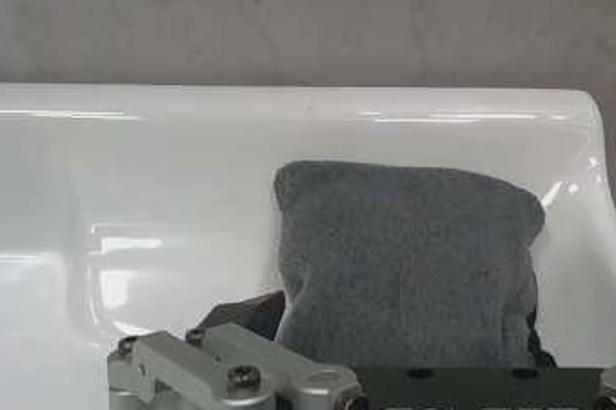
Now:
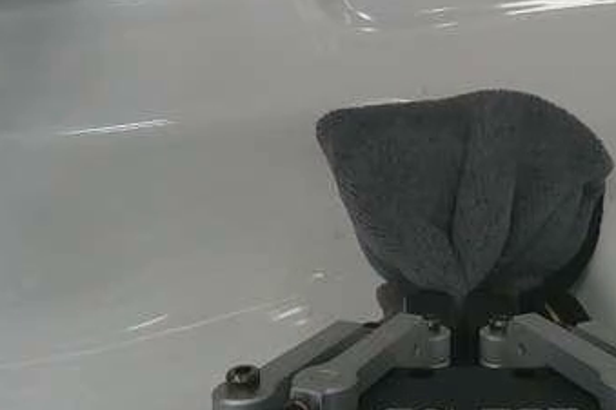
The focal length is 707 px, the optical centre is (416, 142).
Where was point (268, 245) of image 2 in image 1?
out of view
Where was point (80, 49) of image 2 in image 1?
out of view
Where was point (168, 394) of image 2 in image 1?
out of view
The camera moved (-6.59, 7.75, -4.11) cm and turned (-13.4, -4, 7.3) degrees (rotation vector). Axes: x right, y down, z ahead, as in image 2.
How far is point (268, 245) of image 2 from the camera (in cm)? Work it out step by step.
In image 1: out of view, so can't triangulate
Estimated depth ≈ 30.0 cm
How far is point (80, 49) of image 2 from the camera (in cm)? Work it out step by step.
In image 1: out of view, so can't triangulate
Estimated depth ≈ 32.0 cm
